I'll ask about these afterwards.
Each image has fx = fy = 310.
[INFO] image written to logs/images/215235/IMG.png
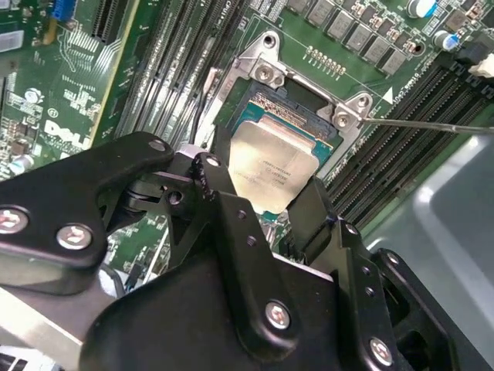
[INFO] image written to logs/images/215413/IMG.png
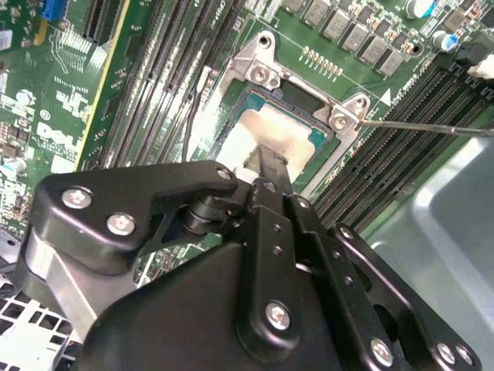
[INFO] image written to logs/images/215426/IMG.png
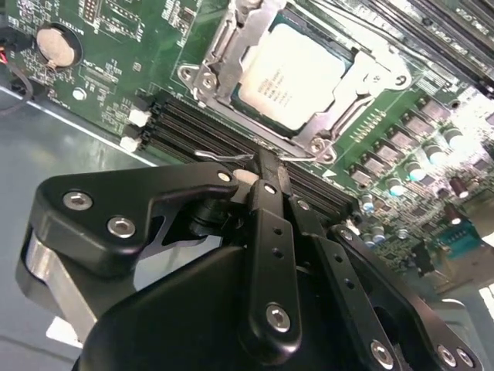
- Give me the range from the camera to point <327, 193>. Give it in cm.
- 20.2 centimetres
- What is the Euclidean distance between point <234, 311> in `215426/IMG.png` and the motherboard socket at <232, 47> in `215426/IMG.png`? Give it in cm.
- 12.4 centimetres
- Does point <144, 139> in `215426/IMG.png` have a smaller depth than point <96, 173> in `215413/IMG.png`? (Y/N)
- N
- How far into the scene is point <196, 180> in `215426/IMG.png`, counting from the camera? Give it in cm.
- 10.0 centimetres
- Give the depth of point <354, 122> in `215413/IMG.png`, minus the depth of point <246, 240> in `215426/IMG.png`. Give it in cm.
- 6.6 centimetres
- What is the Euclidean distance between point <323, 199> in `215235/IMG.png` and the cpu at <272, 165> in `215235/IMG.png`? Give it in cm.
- 2.8 centimetres
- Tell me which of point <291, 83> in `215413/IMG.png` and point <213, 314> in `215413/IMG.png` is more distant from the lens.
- Point <291, 83> in `215413/IMG.png`
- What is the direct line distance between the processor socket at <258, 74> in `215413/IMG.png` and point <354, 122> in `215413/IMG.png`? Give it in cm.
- 5.5 centimetres
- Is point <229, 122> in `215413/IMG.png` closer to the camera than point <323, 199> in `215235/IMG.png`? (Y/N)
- N
